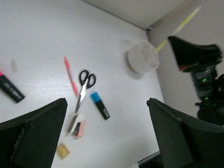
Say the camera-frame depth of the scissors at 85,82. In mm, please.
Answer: About 478 mm
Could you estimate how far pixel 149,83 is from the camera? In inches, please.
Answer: About 29.2 in
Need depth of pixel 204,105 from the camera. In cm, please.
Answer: About 37.4 cm
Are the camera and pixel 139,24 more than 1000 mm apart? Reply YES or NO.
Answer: NO
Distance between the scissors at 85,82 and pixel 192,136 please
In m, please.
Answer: About 0.433 m
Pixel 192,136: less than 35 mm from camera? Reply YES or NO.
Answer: NO
